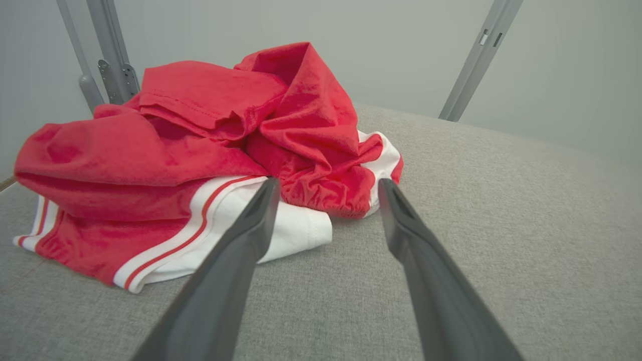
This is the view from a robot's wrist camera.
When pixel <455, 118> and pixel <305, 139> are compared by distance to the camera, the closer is pixel <305, 139>.
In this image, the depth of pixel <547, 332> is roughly 16.7 centimeters.
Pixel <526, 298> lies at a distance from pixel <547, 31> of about 75.7 centimeters.
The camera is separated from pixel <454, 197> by 25.5 centimeters.
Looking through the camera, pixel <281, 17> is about 63.0 centimeters away.
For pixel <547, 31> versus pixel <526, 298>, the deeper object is pixel <547, 31>.
